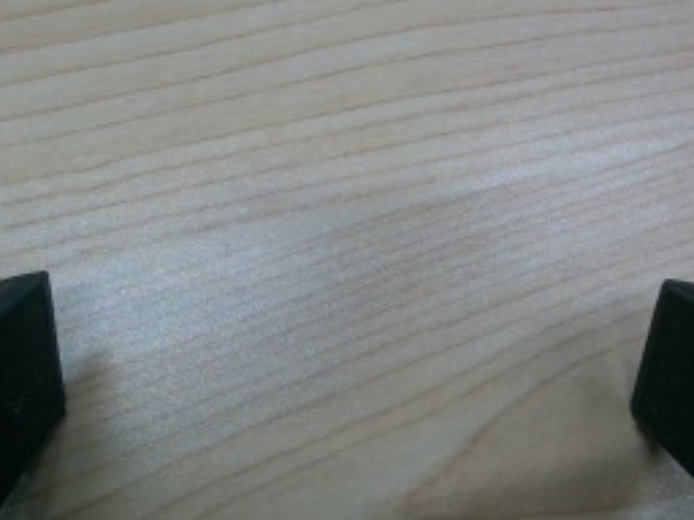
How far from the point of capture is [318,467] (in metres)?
0.10

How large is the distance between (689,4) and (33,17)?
6.12 inches

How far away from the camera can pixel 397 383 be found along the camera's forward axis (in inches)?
4.02

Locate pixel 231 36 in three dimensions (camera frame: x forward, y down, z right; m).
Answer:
(0.135, -0.052, -0.027)

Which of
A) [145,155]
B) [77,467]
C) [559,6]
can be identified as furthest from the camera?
[559,6]

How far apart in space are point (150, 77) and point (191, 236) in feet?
0.14

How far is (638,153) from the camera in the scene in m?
0.13

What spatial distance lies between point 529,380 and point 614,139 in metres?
0.06

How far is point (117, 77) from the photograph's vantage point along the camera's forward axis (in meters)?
0.13

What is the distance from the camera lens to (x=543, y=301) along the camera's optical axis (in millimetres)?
111

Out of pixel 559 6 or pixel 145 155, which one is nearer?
pixel 145 155

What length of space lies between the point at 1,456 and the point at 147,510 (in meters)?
0.03

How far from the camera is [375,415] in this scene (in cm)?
9.9

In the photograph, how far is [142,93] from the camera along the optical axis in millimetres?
127

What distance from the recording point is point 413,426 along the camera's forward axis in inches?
3.90

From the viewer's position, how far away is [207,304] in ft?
0.35

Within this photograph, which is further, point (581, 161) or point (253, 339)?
point (581, 161)

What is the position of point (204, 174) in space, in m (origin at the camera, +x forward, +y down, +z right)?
(0.118, -0.017, -0.029)

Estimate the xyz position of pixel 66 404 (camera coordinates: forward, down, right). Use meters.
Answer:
(0.094, 0.024, -0.047)

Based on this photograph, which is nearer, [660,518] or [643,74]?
[660,518]

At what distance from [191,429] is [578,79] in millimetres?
110

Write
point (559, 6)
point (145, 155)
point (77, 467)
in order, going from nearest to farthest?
point (77, 467), point (145, 155), point (559, 6)
